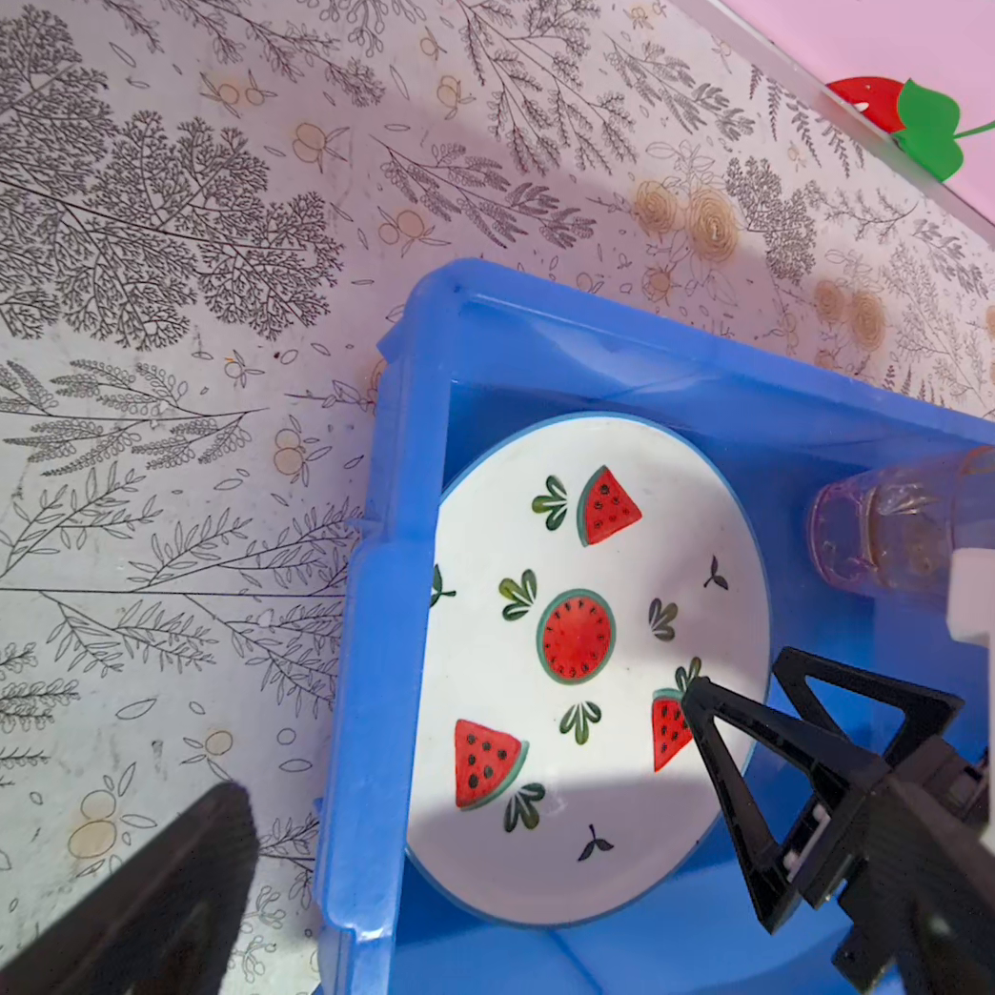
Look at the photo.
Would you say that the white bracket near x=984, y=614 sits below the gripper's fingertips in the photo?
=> no
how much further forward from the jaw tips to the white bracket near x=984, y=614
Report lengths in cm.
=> 11.1 centimetres
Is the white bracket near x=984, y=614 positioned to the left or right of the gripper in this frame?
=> right
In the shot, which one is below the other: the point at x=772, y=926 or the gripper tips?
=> the point at x=772, y=926
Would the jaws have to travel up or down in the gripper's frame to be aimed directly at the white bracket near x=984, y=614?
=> down
